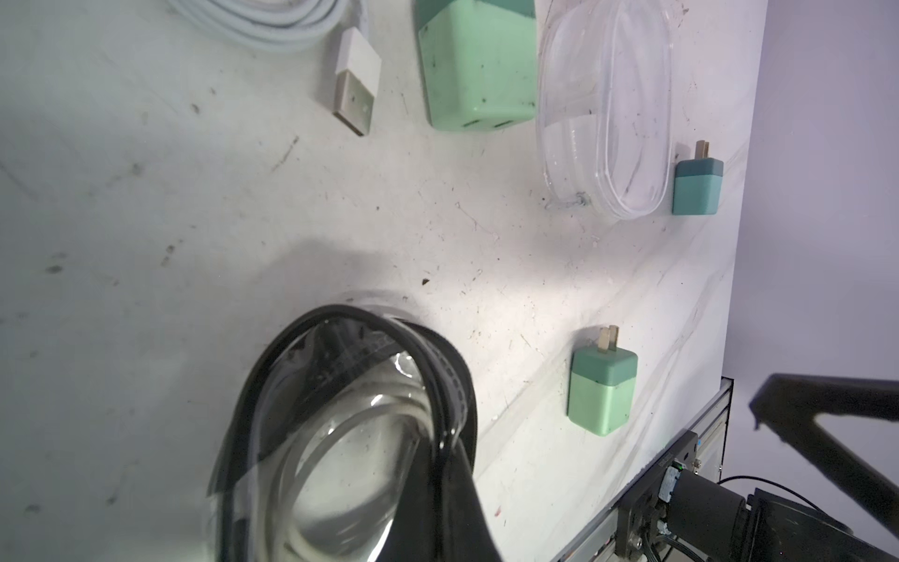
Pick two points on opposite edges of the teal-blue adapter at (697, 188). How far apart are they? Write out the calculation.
Physical size ≈ 6.4 cm
Edge pixels: (696, 215), (700, 141)
Size in the image = √((700 - 696)² + (215 - 141)²) = 74 px
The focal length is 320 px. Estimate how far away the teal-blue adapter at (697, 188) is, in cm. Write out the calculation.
Depth = focal length × physical size / size in the image = 320 × 6.4 / 74 = 27.7 cm
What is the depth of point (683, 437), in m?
0.391
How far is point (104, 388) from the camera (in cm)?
7.7
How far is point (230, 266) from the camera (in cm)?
9.0
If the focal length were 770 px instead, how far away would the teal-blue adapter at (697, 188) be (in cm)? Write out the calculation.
Depth = focal length × physical size / size in the image = 770 × 6.4 / 74 = 66.6 cm
